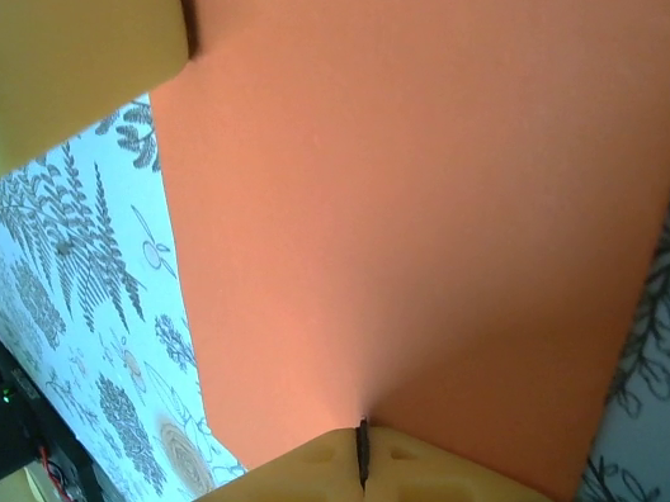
Pixel x=328, y=38: more than 0.04 meters from the lens or not? (Y/N)

Y

I'd like the distance from the camera to pixel x=479, y=250. Measure in metres.

Maybe 0.062 meters.

I need to know which of pixel x=235, y=242 and pixel x=241, y=5 is farther from the camera.

Pixel x=235, y=242 is more distant.

Depth of pixel x=348, y=448 from the viewer in metres?

Roughly 0.080 meters from the viewpoint.

Judging by depth only, is pixel x=372, y=211 nearer to the viewer than pixel x=1, y=397? (Y/N)

Y

